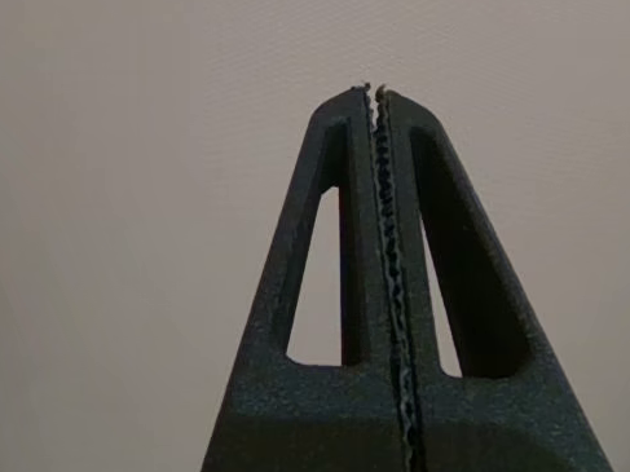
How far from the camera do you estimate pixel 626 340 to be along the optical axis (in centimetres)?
65.2

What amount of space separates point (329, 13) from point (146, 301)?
0.247 metres

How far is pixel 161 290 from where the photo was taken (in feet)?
1.817

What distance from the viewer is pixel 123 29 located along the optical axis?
1.331 ft

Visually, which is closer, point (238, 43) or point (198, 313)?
point (238, 43)

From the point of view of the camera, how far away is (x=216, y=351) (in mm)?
611

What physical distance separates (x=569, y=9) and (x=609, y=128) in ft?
0.308

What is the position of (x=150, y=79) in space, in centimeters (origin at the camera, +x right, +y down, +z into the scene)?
(-8.6, -8.2, 42.9)

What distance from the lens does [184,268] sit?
1.773ft

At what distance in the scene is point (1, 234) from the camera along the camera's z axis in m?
0.503

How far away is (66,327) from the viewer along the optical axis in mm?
583

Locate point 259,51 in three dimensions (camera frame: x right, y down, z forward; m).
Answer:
(-0.029, -0.095, 0.424)

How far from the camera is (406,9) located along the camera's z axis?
416 mm

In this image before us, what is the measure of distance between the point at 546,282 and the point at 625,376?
156mm

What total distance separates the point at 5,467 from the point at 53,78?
0.426 meters

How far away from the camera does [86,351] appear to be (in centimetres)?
60.6

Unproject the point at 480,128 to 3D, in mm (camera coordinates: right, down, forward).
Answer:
(95, -62, 481)

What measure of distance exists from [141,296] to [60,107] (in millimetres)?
162

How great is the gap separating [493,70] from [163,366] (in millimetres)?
330
